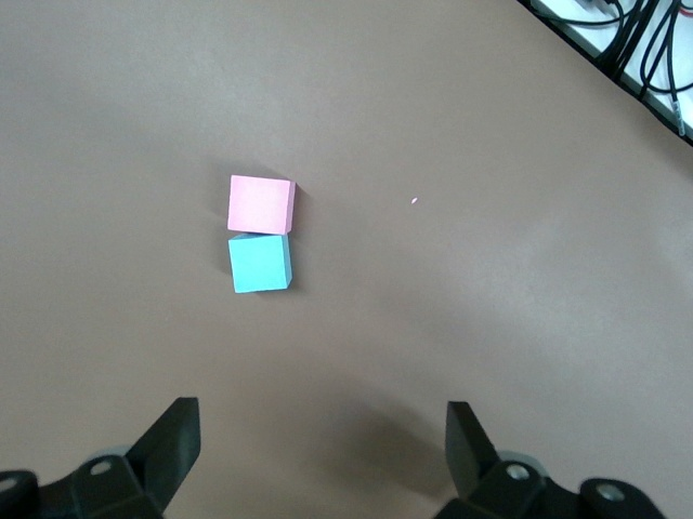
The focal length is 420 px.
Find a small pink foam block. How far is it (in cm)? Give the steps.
Location: (261, 202)
Opposite edges: (230, 202), (292, 207)
Apparent size = √((292 − 230)² + (207 − 202)²) = 62 px
Real size ≈ 6.8 cm
Depth = focal length × real size ÷ apparent size = 420 × 6.8 ÷ 62 = 46.1 cm
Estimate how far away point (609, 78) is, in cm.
50.8
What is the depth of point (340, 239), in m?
0.524
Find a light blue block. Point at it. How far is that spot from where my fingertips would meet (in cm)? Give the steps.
Where the fingertips would meet: pixel (323, 422), depth ≈ 16.4 cm
Light blue block: pixel (261, 260), depth ≈ 46.7 cm
Ahead = object depth − fingertip depth = 46.7 − 16.4 = 30.3 cm
Right of the fingertips ≈ -8.8 cm
Down from the fingertips ≈ -6.7 cm
Total distance = √(ahead² + right² + down²) = √(30.3² + (-8.8)² + (-6.7)²) = 32.3 cm
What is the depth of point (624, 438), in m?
0.589
